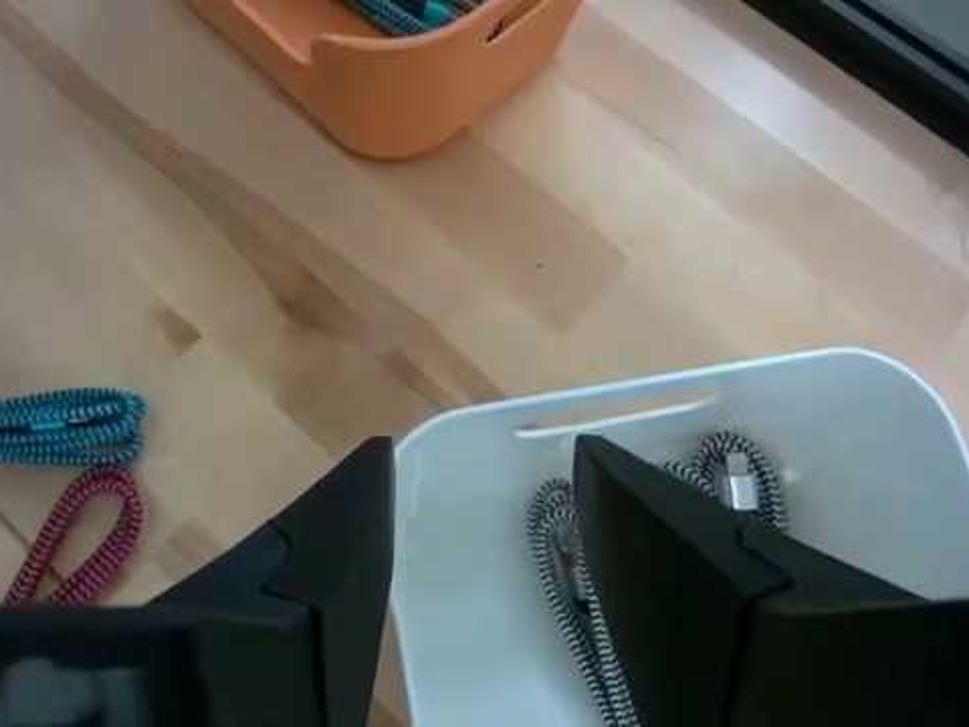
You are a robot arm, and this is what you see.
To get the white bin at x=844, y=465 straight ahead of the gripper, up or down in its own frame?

down

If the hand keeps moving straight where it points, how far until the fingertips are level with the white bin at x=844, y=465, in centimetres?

6.4 cm

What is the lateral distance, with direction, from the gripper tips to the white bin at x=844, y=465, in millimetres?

right by 103 mm

